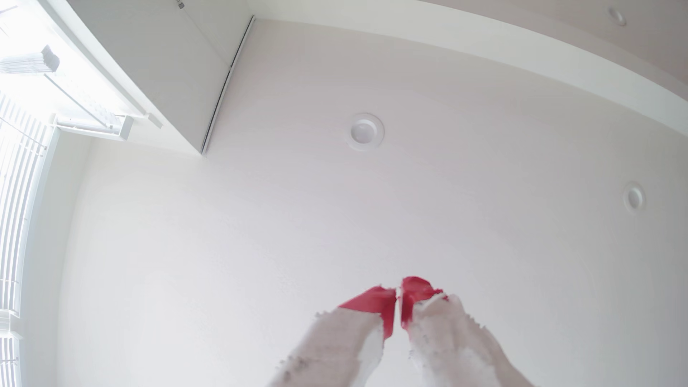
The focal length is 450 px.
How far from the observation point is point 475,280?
881mm
